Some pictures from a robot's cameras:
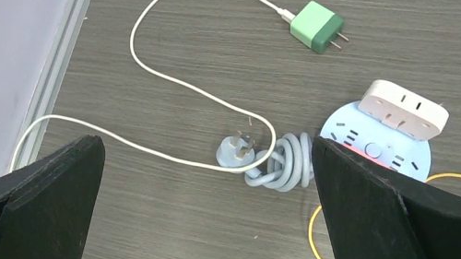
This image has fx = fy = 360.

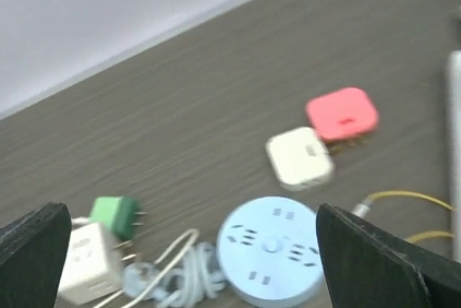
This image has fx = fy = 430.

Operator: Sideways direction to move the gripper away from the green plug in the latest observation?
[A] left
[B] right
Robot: B
